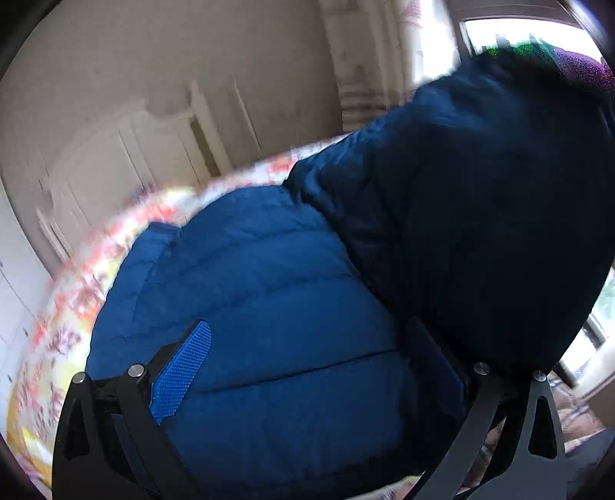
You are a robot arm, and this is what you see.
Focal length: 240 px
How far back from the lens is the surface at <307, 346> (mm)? 109
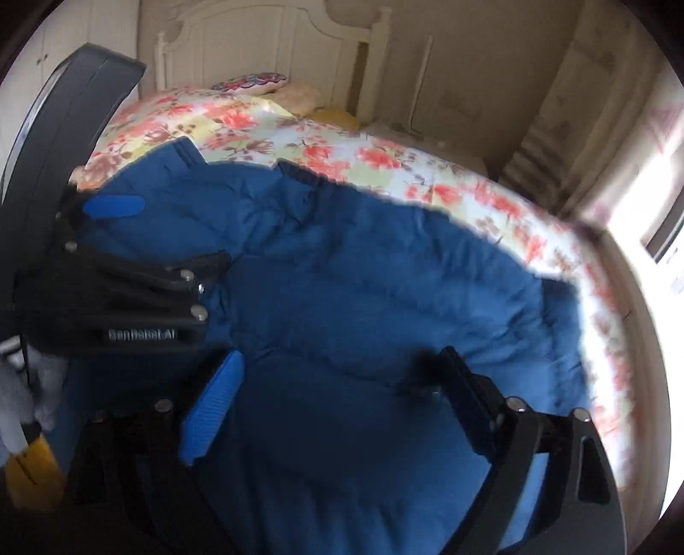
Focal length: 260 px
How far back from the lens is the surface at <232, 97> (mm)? 437
